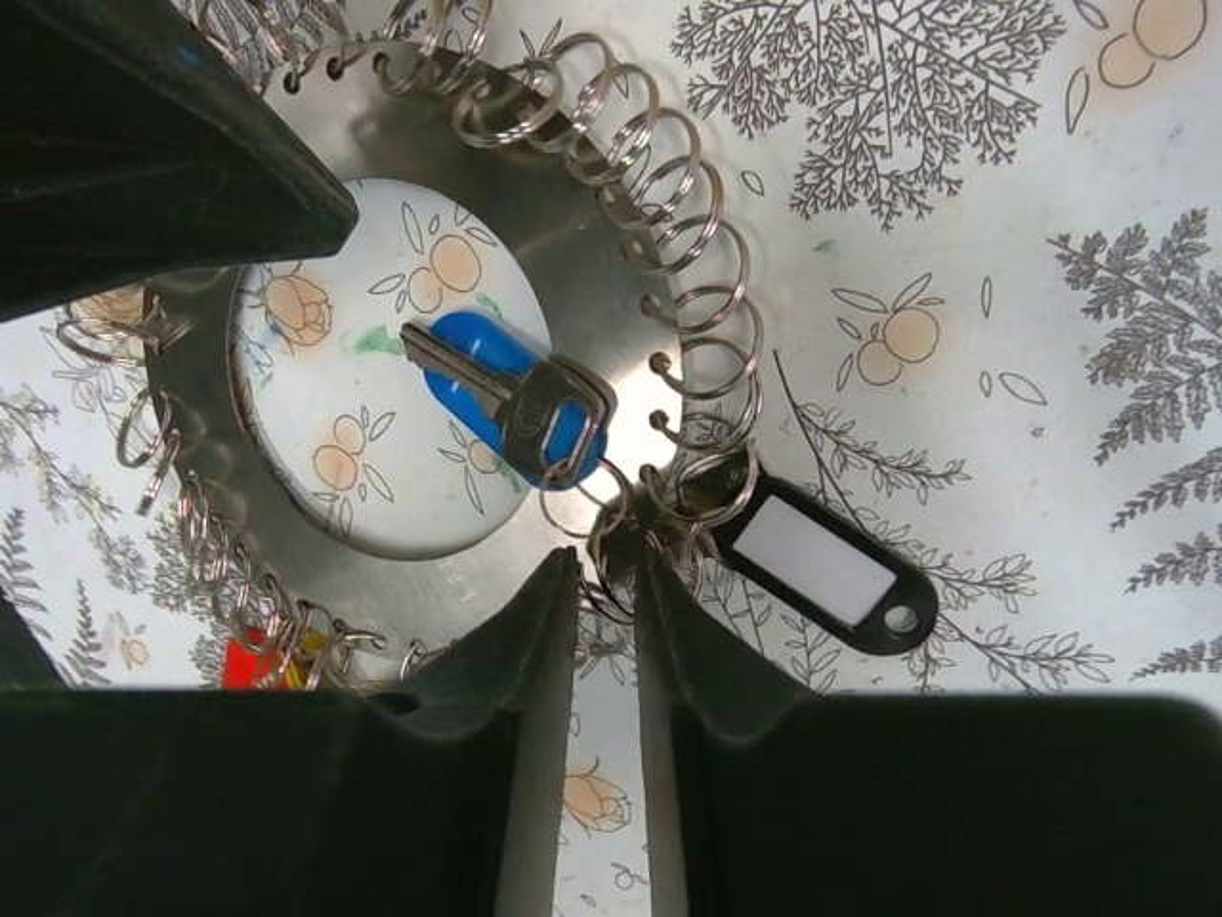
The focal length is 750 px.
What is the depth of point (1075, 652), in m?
0.14
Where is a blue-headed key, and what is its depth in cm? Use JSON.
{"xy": [541, 411], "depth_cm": 15.6}
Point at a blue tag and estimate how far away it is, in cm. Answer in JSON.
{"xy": [472, 333], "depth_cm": 16.2}
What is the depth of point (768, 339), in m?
0.15
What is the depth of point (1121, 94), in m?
0.12
